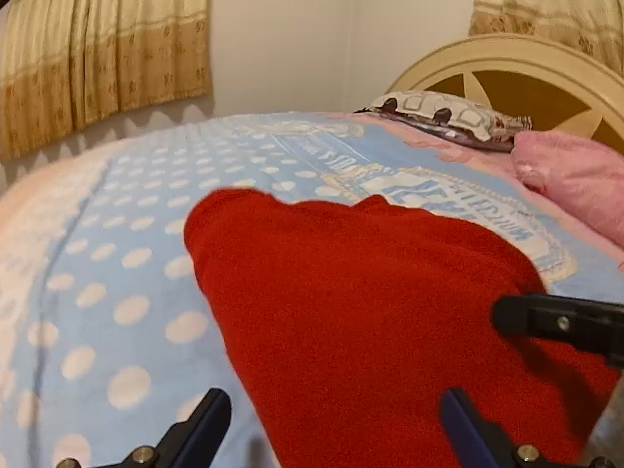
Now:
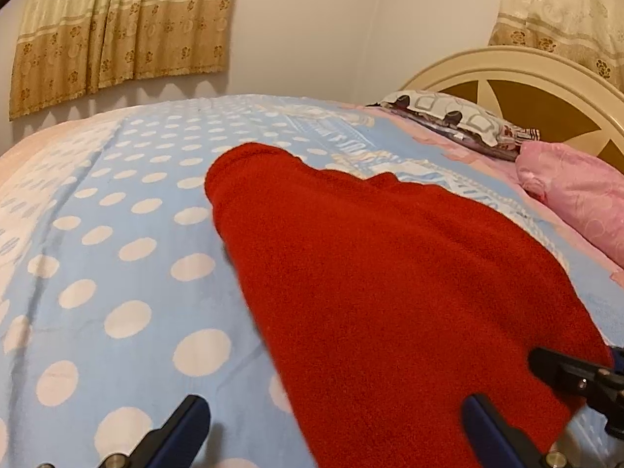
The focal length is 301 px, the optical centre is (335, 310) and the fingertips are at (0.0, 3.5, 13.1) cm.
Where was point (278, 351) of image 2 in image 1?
[266, 413]
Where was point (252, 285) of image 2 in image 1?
[237, 345]
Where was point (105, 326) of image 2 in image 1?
[108, 395]
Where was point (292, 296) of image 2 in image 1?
[278, 352]
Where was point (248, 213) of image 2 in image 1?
[227, 265]
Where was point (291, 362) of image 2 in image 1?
[279, 423]
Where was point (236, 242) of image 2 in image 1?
[219, 299]
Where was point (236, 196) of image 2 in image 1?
[214, 248]
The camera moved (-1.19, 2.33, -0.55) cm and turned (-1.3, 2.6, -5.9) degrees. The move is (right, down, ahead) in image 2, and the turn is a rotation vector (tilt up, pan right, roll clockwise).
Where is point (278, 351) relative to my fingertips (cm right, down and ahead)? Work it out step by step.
Same point in image 1: (266, 413)
Lens distortion: too large to triangulate
Depth by eye ≈ 12.6 cm
Right of the camera = (x − centre x) × depth / focal length = (278 − 335) × 12.6 / 301 = -2.4 cm
Down from the camera = (y − centre y) × depth / focal length = (351 − 310) × 12.6 / 301 = 1.7 cm
From the fingertips = (right, down, depth) − fingertips = (-2.4, 1.7, 12.6) − (0.0, 3.5, 13.1) = (-2.4, -1.8, -0.5) cm
Between the fingers? maybe
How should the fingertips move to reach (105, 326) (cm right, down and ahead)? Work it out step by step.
Same point in image 1: (108, 395)
Lens distortion: too large to triangulate
Depth by eye ≈ 13.0 cm
Right of the camera ≈ -12.7 cm
Down from the camera ≈ 0.9 cm
From the fingertips = (right, down, depth) − fingertips = (-12.7, 0.9, 13.0) − (0.0, 3.5, 13.1) = (-12.7, -2.6, -0.1) cm
Between the fingers? no
